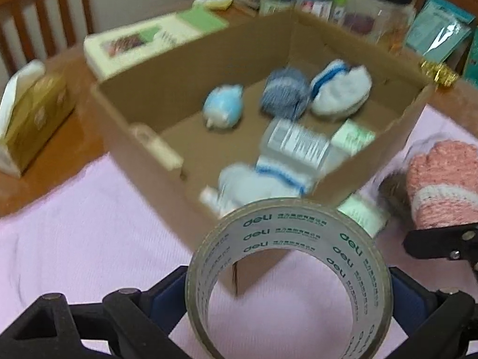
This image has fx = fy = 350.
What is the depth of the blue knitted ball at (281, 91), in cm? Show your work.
Physical size ~ 5.4 cm
Edge pixels: (265, 86), (308, 100)
Apparent size = sqrt((308 - 265)**2 + (100 - 86)**2) = 45 px
Depth = focal length * physical size / apparent size = 350 * 5.4 / 45 = 42.0 cm
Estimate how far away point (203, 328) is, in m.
0.12
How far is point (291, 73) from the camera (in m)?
0.43
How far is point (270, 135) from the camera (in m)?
0.33
